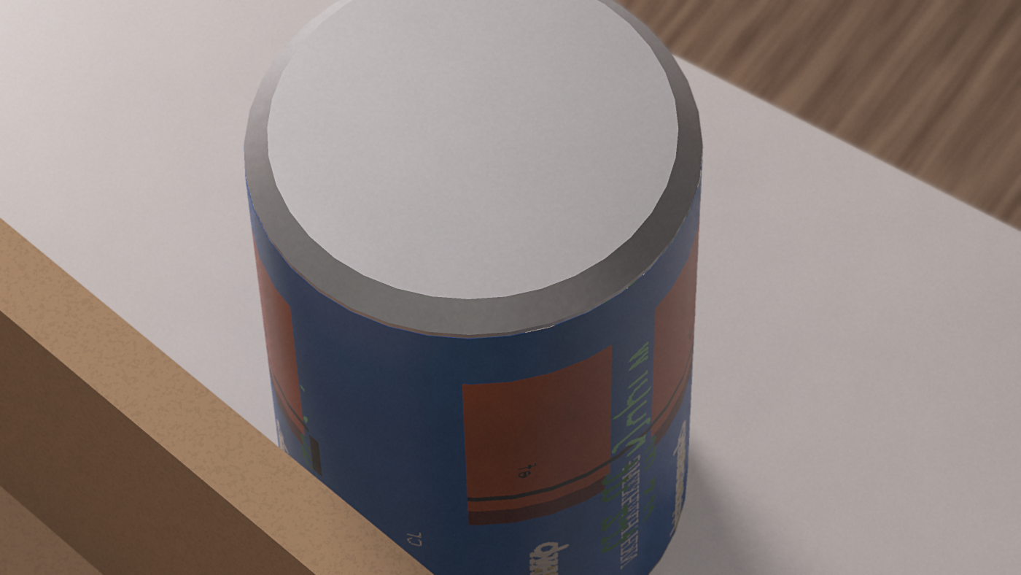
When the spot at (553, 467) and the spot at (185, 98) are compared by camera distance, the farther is the spot at (185, 98).
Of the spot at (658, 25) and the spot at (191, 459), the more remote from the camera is the spot at (658, 25).
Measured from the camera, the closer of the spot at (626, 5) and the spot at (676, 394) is the spot at (676, 394).
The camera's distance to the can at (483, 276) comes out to 0.590 metres.
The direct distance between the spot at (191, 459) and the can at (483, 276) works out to 0.061 metres.
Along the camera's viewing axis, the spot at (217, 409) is 0.618 metres out.
